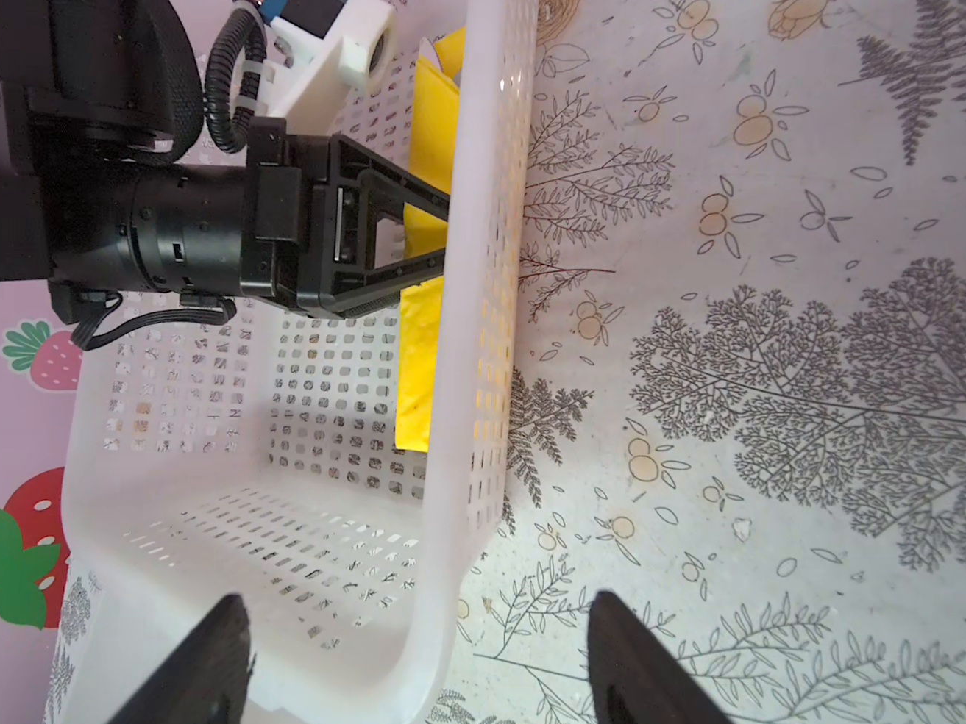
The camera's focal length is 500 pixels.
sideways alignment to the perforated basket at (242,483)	left by 11 centimetres
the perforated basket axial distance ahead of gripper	19 centimetres
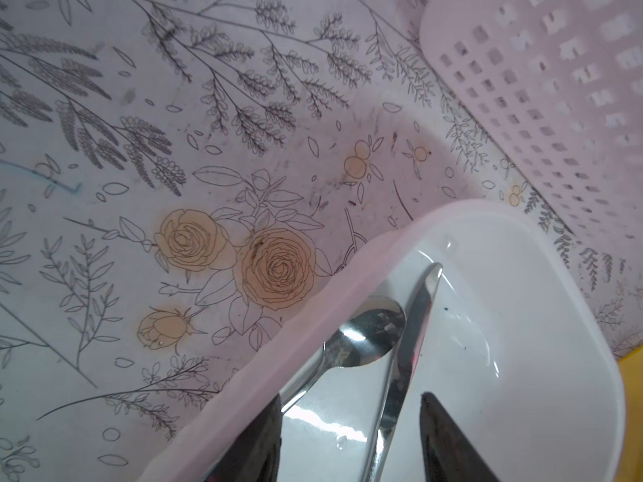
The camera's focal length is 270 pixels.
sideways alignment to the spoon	right by 1 centimetre
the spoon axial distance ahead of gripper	5 centimetres
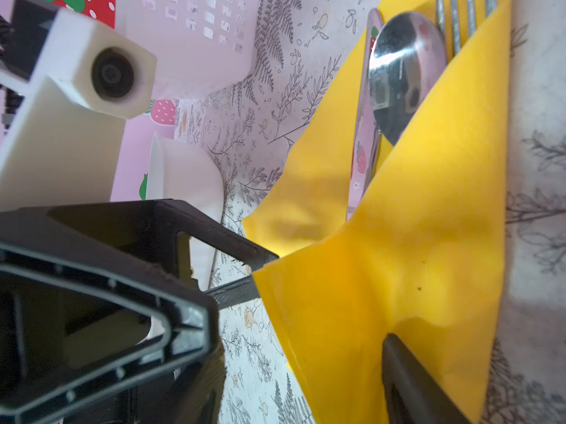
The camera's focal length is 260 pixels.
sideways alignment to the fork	right by 6 centimetres
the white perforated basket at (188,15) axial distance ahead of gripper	17 centimetres
